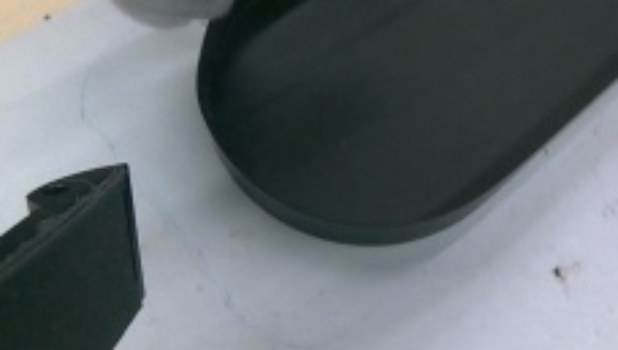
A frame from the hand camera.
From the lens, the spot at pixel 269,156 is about 0.26 metres away.
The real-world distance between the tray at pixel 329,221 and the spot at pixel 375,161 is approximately 0.05 metres.
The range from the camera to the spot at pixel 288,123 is 0.27 metres.
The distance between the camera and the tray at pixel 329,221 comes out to 0.23 metres.
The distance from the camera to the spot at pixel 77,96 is 0.28 metres.
